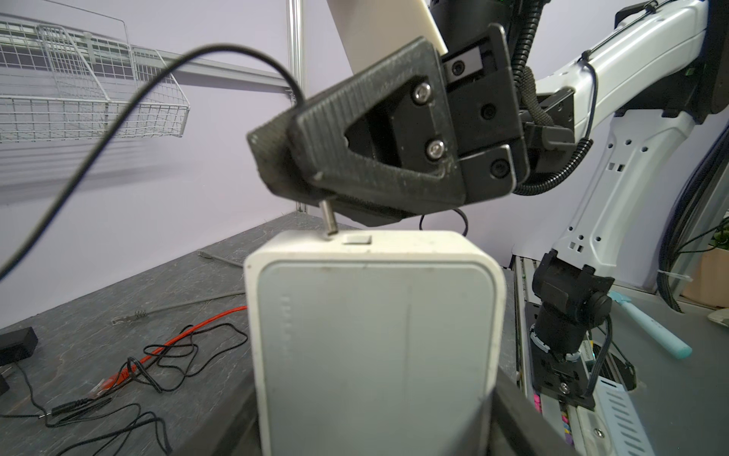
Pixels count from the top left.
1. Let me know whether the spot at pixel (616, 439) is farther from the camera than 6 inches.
Yes.
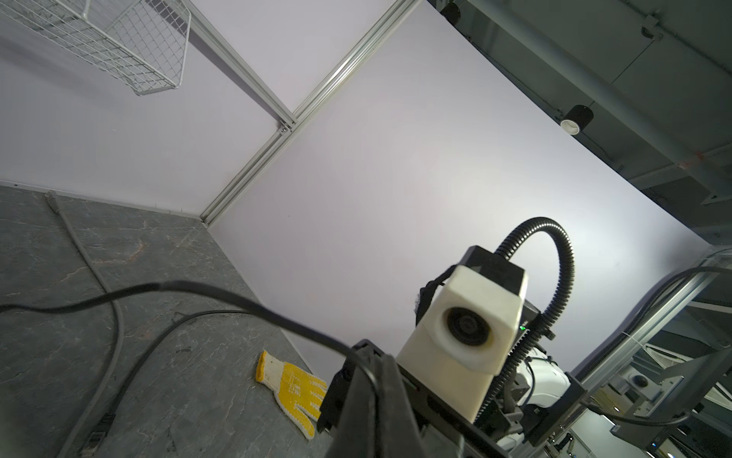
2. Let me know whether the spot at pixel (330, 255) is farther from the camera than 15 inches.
Yes.
